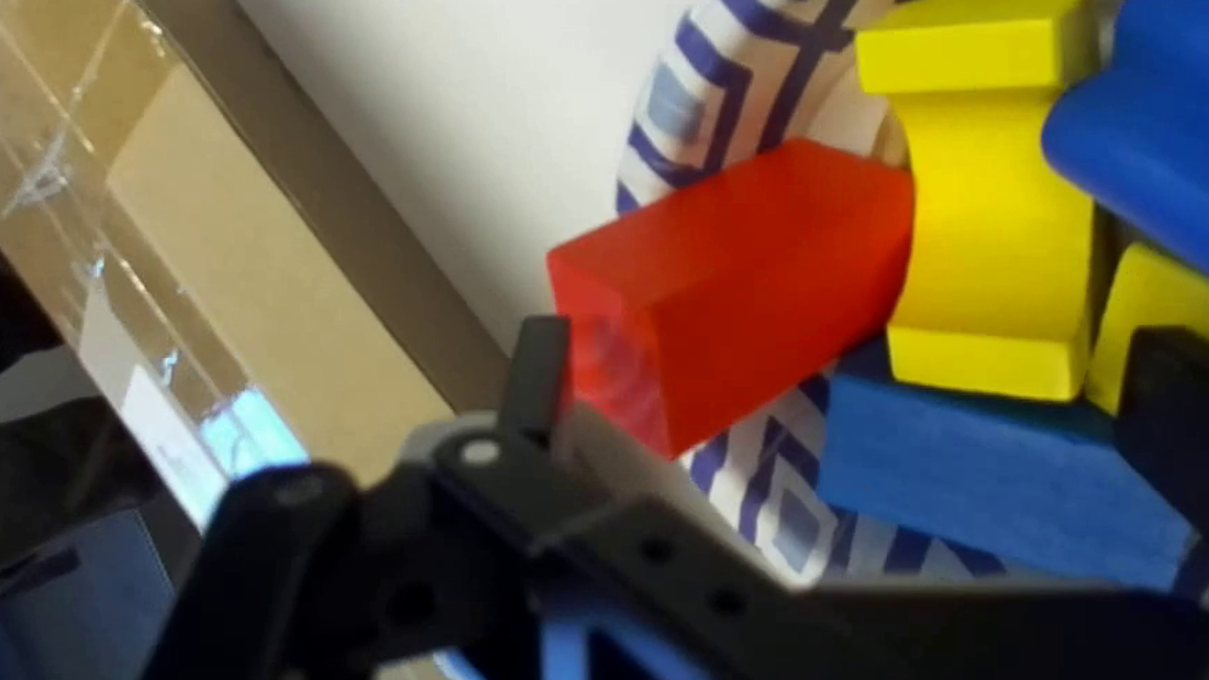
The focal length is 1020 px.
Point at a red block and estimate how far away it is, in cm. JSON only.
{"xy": [726, 286], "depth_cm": 16.8}
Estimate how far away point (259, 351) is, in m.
0.244
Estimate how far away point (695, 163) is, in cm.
19.5
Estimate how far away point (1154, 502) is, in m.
0.158
